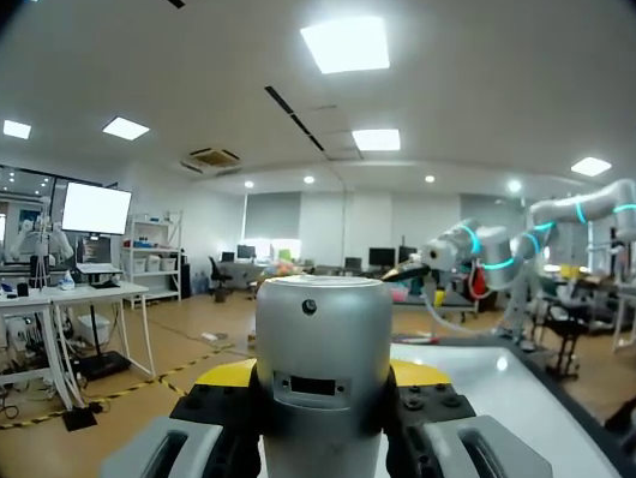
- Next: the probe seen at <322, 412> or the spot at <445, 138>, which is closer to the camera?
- The probe seen at <322, 412> is nearer the lens.
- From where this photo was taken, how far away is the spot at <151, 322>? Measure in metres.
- Its depth is about 2.783 metres.
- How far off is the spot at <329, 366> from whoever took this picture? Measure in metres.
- Looks like 0.071 metres.
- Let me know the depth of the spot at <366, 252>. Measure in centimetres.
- Estimated at 503.6 centimetres.
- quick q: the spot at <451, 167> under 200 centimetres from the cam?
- no
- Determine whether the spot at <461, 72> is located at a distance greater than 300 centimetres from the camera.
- no
